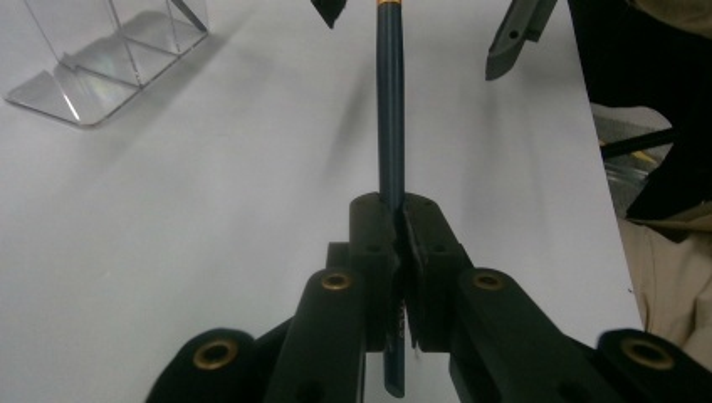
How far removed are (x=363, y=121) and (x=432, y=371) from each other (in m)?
0.159

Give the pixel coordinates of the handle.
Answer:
(390, 109)

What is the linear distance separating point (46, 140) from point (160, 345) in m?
0.137

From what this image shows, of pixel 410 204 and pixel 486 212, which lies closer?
pixel 410 204

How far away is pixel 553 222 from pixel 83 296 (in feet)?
0.799

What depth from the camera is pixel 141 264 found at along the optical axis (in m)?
0.162

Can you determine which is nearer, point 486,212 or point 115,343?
point 115,343

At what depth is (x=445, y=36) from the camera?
0.339m

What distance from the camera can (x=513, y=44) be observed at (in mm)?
151

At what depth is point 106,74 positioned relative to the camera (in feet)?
0.656

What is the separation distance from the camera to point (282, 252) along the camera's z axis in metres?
0.178

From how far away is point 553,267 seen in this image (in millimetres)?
198

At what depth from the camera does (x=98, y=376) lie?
13.4 centimetres

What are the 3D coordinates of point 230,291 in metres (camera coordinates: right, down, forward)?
(-0.056, 0.040, 0.162)

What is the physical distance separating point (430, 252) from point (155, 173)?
172 millimetres

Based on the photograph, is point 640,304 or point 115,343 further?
point 640,304

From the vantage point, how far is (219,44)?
0.273m

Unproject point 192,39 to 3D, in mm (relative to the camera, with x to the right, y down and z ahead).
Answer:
(-118, -116, 260)
